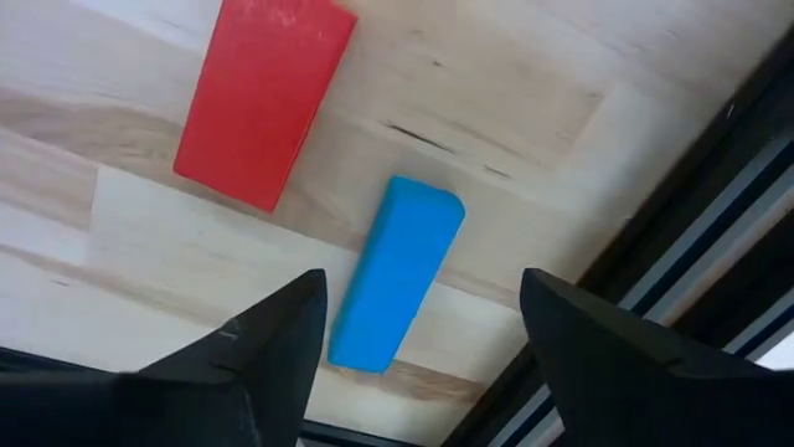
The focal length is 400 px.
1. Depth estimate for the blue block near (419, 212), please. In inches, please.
4.7in
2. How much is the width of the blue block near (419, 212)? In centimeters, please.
2.4cm
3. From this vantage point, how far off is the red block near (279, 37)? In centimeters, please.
9.4cm
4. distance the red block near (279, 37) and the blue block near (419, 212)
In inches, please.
2.3in
